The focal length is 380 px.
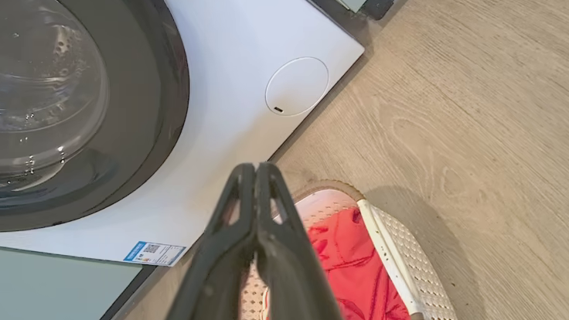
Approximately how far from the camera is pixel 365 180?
58.6 cm

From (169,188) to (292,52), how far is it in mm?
313

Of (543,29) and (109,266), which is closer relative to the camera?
(543,29)

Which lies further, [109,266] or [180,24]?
[109,266]

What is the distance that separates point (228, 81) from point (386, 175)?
0.859 feet

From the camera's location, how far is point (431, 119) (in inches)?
21.23

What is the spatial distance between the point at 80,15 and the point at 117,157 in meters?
0.209

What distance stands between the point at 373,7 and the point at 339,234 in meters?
0.343

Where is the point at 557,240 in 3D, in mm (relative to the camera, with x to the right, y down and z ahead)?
(271, 78, 411)

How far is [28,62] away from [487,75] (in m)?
0.586

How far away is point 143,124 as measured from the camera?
0.505 metres

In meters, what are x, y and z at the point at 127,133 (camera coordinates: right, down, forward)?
(-0.217, -0.036, 0.513)

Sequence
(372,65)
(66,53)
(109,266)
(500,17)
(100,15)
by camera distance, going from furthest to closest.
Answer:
(109,266) → (372,65) → (500,17) → (66,53) → (100,15)

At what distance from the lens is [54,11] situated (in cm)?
39.9

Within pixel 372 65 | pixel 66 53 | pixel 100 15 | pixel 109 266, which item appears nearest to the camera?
pixel 100 15

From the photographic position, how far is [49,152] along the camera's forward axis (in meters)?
0.525

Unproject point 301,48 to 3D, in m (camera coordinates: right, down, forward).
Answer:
(0.025, -0.166, 0.556)

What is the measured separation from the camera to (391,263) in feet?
1.183

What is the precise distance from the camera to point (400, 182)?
548 millimetres

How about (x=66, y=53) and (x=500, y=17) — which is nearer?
(x=66, y=53)

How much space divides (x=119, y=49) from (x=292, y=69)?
25.6 cm

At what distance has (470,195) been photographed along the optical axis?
48.1 centimetres

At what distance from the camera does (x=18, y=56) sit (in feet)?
1.424
